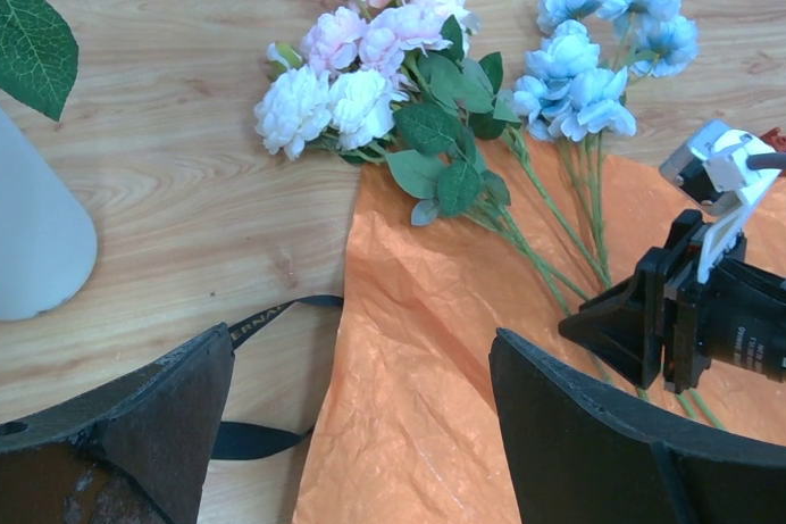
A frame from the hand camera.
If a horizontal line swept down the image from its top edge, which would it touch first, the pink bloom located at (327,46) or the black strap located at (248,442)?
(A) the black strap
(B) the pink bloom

(B)

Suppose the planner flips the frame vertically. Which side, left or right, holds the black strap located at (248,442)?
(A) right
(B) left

(B)

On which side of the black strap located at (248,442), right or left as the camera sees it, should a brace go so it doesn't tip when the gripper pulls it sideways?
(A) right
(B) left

(A)

